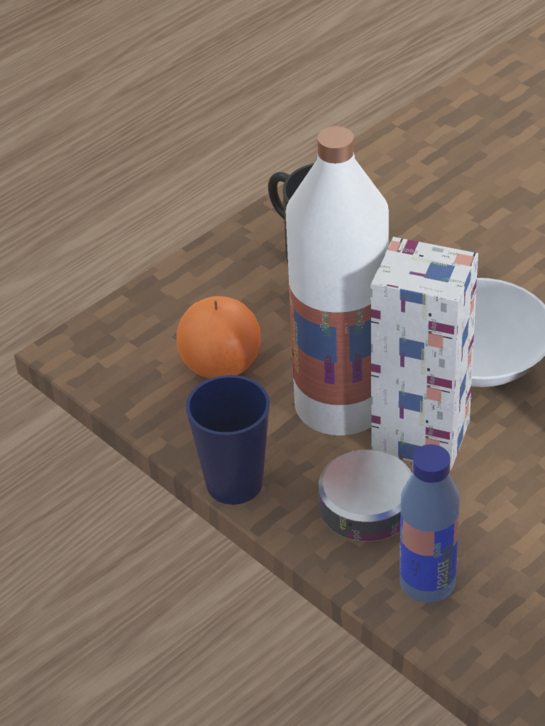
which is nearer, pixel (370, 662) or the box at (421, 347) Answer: the box at (421, 347)
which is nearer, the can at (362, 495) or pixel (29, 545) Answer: the can at (362, 495)
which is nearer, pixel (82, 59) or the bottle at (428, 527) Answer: the bottle at (428, 527)
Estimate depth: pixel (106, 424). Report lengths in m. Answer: 1.68 meters
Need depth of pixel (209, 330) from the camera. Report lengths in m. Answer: 1.66 meters
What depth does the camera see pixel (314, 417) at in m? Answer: 1.65 meters
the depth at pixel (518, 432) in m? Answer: 1.65 meters
